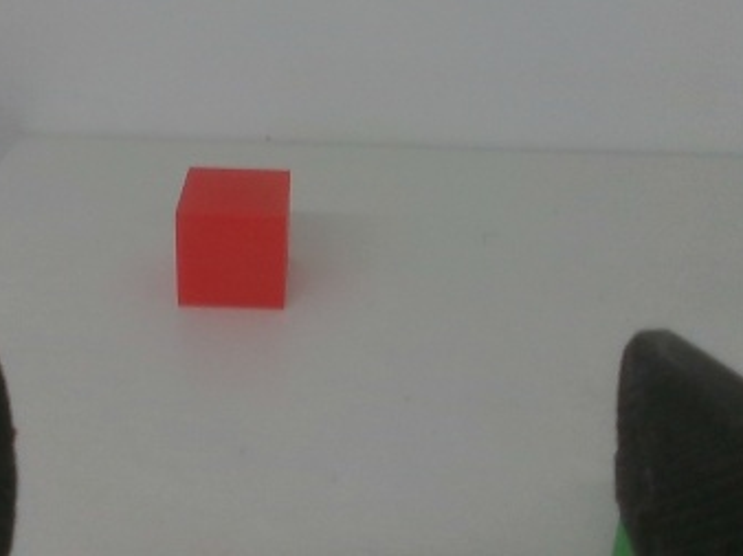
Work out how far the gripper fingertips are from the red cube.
Approximately 32.4 centimeters.
